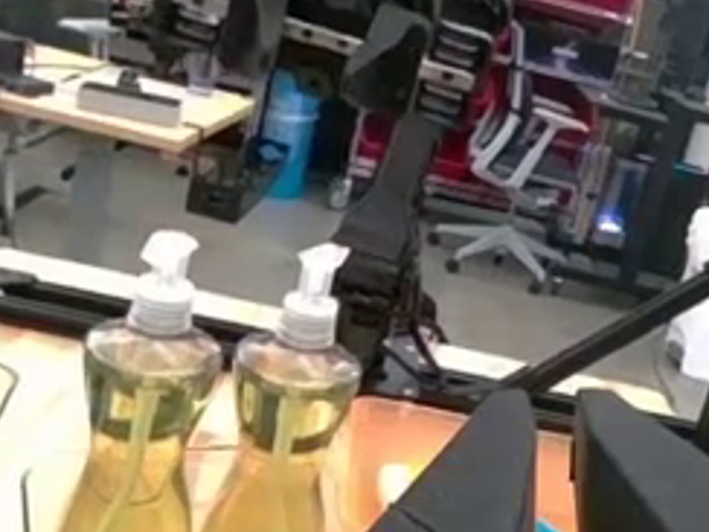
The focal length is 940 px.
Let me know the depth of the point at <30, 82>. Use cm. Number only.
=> 216.4
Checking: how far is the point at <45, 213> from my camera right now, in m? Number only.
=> 3.740
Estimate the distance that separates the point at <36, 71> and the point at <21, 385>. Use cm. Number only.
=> 169.1
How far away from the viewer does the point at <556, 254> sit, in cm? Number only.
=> 440.5
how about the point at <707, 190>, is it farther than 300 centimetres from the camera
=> Yes
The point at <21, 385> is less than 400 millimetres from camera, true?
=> No
